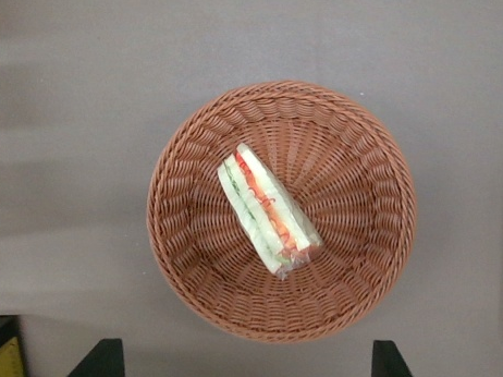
(1) Which sideways move, left or right, gets the gripper away from the basket at (389,178)?
1) left
2) right
Solution: 1) left
(2) Is the sandwich at (267,211) displaced by at most 2 centimetres from the gripper's pointing axis?
1) No
2) Yes
Solution: 2) Yes
(3) Looking at the photo, should the gripper move up or down to increase its distance from the basket at (389,178)?
1) down
2) up
Solution: 1) down
